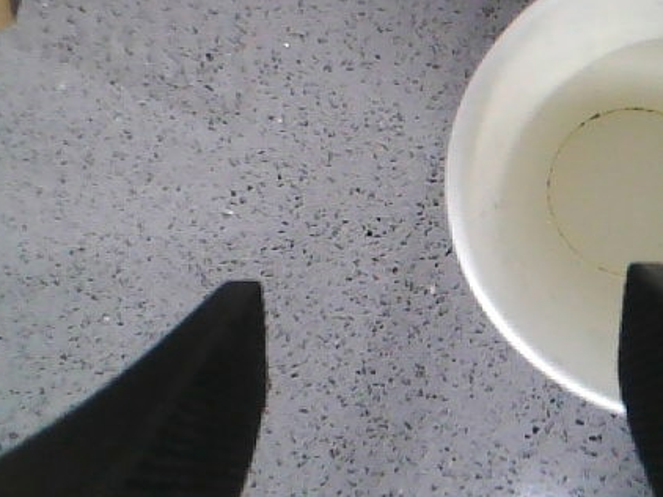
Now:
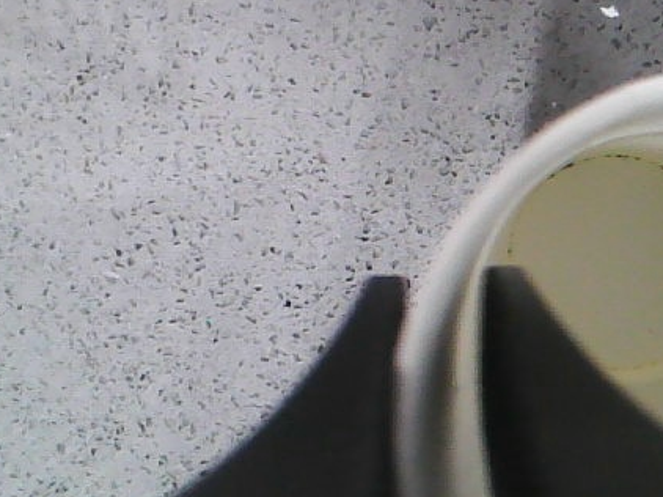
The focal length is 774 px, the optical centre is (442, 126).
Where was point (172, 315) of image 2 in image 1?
[274, 243]
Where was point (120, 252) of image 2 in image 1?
[234, 193]
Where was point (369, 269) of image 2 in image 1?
[436, 205]
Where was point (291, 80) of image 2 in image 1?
[377, 56]
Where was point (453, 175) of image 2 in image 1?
hidden
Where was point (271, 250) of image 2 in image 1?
[356, 190]
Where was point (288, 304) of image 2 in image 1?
[369, 234]
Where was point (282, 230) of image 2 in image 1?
[366, 174]
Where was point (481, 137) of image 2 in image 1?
hidden
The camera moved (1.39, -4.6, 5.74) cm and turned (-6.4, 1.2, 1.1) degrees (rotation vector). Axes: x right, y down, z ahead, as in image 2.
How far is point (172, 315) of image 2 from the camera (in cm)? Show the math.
In image 1: (274, 243)
Lens distortion: small
Corrected for the turn = (274, 243) rotated by (6.4, -1.2, -1.1) degrees = (260, 159)
Parallax in y = 159 - 315 = -156 px
Pixels from centre = 159 - 126 = 33 px
Depth = (focal length * move down - pixels from centre * move ahead) / parallax = (774 * (-4.6) - 33 * 5.74) / (-156) = (-3560.4 - 189.42) / (-156) = -3749.82 / (-156) = 24.0 cm
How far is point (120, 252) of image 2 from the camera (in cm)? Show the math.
In image 1: (234, 193)
Lens distortion: small
Corrected for the turn = (234, 193) rotated by (6.4, -1.2, -1.1) degrees = (218, 111)
Parallax in y = 111 - 252 = -141 px
Pixels from centre = 111 - 126 = -15 px
Depth = (focal length * move down - pixels from centre * move ahead) / parallax = (774 * (-4.6) - (-15) * 5.74) / (-141) = (-3560.4 - (-86.1)) / (-141) = -3474.3 / (-141) = 24.6 cm
